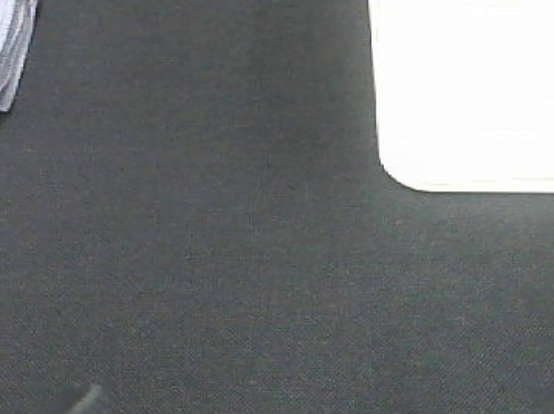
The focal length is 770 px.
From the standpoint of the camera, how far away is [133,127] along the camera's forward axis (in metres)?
0.53

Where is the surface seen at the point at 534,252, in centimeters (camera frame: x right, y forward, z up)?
(15.1, 44.7, -2.7)

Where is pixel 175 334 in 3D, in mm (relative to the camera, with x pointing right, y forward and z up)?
(-54, 418, -69)

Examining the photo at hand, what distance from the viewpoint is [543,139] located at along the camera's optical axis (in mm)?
430

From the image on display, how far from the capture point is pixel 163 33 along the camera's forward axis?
0.59 m

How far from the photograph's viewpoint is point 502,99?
1.334 ft

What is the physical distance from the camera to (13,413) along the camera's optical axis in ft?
1.28

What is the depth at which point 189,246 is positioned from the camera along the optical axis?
45.7 cm

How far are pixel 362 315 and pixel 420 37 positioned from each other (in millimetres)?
151

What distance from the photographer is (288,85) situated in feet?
1.80

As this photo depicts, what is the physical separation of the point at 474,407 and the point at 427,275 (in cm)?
8.3

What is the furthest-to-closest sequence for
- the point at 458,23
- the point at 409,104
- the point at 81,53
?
the point at 81,53 > the point at 409,104 > the point at 458,23

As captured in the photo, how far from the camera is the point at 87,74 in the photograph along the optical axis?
0.56 metres

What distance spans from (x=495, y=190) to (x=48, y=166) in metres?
0.28

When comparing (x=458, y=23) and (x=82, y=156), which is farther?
(x=82, y=156)

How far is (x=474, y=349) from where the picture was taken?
1.329 feet

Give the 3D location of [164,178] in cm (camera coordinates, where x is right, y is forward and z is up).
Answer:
(-7.0, 49.3, 1.8)

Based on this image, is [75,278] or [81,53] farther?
[81,53]

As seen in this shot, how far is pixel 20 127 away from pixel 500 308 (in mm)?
329

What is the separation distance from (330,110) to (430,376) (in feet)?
0.69

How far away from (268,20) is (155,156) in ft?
0.53

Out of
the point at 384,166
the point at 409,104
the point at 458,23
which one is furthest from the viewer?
the point at 384,166
